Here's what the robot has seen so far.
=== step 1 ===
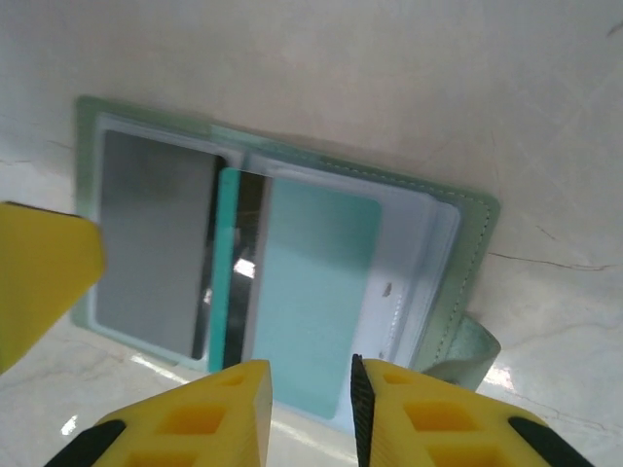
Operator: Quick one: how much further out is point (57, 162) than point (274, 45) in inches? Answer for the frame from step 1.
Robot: 1.7 inches
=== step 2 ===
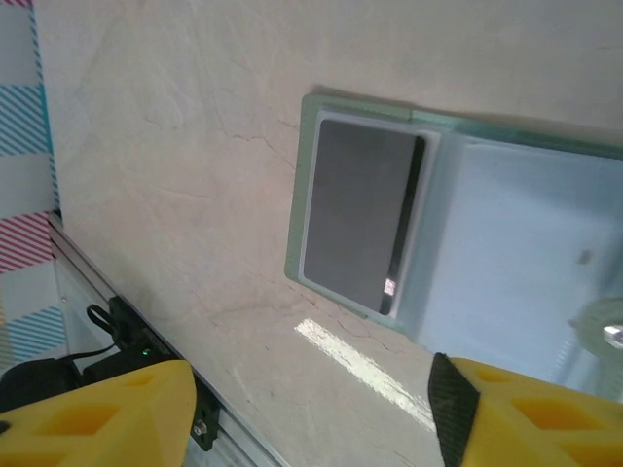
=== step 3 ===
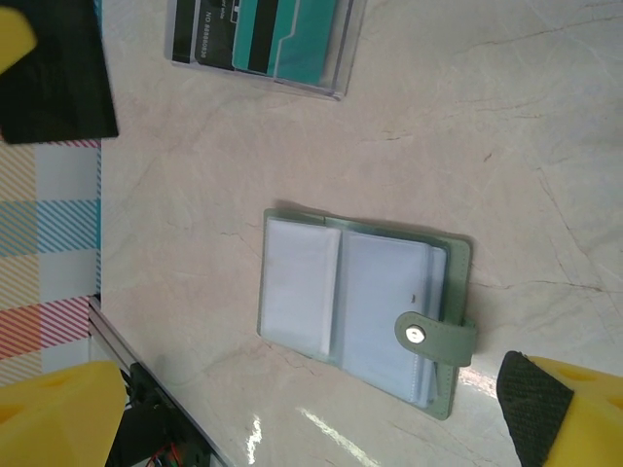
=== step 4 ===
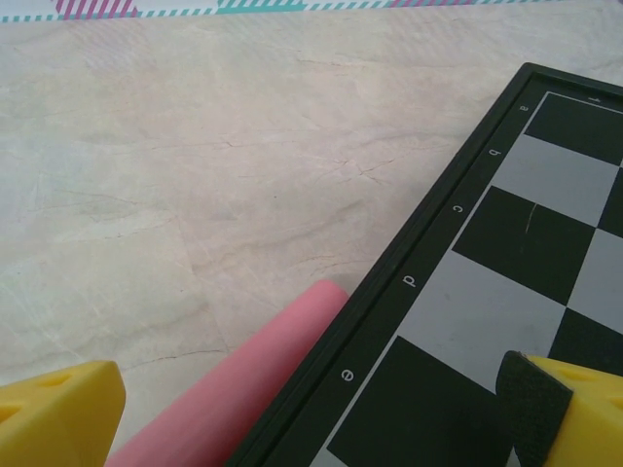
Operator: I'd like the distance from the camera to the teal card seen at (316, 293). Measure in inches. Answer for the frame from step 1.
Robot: 5.3 inches
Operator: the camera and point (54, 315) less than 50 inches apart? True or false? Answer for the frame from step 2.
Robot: true
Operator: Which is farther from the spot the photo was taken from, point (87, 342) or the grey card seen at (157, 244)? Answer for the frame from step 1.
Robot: point (87, 342)
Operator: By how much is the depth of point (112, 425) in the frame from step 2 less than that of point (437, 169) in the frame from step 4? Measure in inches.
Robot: 6.3 inches
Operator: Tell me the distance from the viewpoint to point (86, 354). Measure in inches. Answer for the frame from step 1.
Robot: 7.7 inches
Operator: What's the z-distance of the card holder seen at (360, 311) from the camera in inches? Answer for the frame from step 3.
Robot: 9.5 inches
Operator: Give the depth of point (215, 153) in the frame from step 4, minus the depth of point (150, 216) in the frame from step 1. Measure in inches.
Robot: 3.5 inches
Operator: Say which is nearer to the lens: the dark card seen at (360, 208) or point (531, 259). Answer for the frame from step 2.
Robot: point (531, 259)
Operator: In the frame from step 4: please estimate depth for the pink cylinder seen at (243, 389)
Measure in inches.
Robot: 4.9 inches
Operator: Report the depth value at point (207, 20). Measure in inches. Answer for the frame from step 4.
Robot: 14.0 inches
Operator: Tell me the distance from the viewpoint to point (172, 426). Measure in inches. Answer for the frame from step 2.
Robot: 3.1 inches
